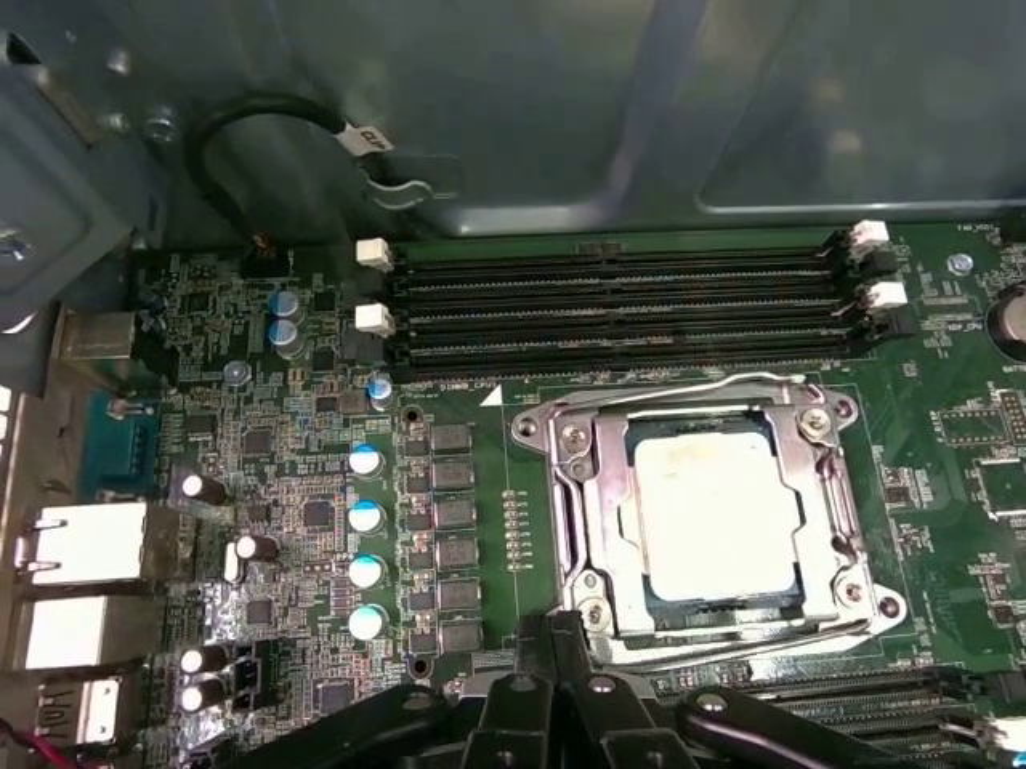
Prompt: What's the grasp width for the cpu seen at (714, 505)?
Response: Around 4.5 cm, I'd say.

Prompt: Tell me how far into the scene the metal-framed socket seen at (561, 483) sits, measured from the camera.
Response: I'd say 17.5 cm.

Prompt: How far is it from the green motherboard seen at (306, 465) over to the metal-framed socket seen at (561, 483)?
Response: About 7.1 cm apart.

